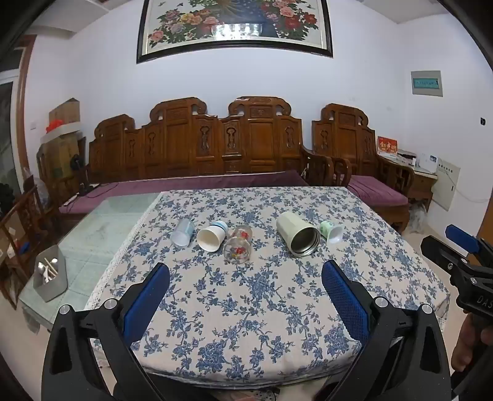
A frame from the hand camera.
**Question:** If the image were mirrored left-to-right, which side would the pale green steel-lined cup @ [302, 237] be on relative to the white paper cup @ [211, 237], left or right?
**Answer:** Left

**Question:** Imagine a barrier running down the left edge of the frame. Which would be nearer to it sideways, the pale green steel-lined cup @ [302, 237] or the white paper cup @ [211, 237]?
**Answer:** The white paper cup

